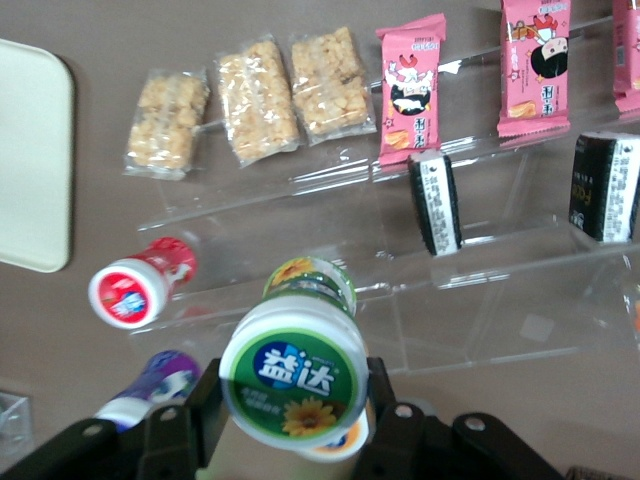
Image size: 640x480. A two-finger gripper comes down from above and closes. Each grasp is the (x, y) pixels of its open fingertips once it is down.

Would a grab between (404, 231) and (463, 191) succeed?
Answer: Yes

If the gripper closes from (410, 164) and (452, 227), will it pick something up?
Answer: No

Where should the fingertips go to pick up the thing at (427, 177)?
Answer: [[400, 207], [465, 196]]

